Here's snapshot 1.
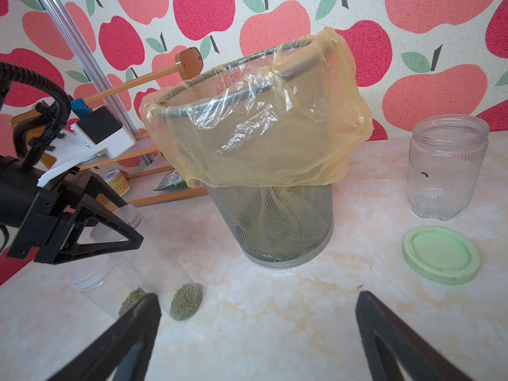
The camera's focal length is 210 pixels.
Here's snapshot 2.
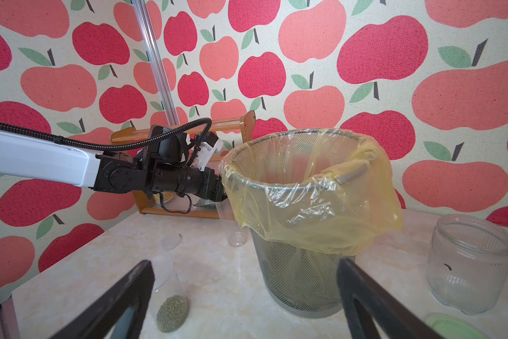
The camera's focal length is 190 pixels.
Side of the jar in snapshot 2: right.
